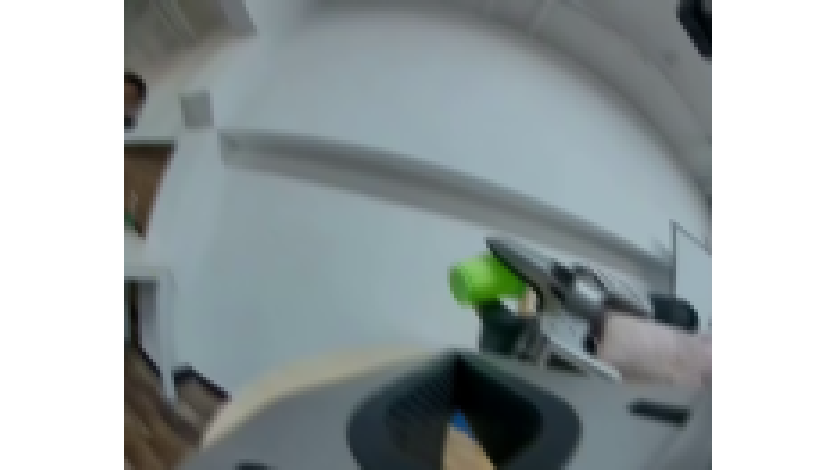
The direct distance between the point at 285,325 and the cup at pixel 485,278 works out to 99.6 centimetres.
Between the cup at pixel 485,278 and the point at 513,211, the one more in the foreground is the cup at pixel 485,278.
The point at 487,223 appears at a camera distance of 90.5 centimetres.
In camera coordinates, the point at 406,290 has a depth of 84.5 centimetres.
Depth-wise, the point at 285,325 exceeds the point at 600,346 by 70.0 centimetres.
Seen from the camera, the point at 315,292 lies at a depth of 83.3 centimetres.
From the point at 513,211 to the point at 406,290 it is 66.3 centimetres.
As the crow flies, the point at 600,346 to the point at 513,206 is 90.8 centimetres.
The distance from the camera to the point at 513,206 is 90.7 centimetres.
